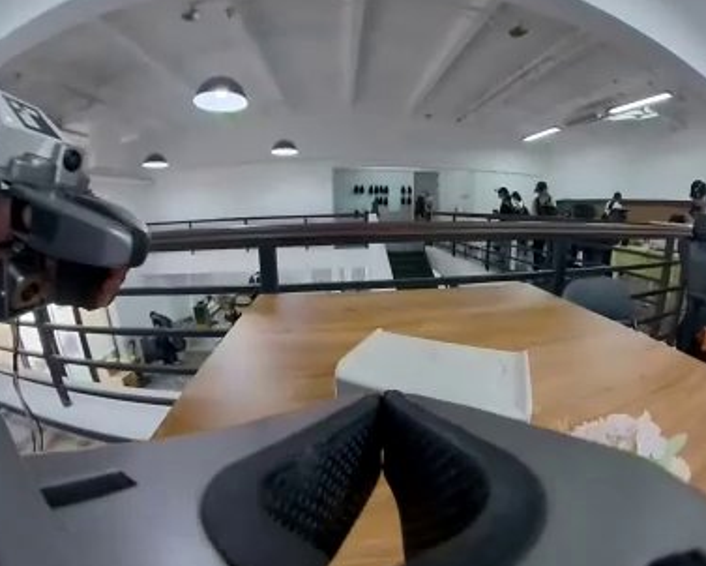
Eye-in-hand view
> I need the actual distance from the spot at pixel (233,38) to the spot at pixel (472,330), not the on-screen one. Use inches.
About 192.5 in.
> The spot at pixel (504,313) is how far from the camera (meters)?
The depth is 0.773 m.
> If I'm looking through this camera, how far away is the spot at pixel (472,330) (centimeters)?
Looks like 68.3 cm.
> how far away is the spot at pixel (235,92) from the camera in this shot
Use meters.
Somewhere near 2.370 m.
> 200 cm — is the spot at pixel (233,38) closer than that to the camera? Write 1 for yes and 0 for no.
0
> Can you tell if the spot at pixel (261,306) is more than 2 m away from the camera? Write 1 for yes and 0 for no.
0
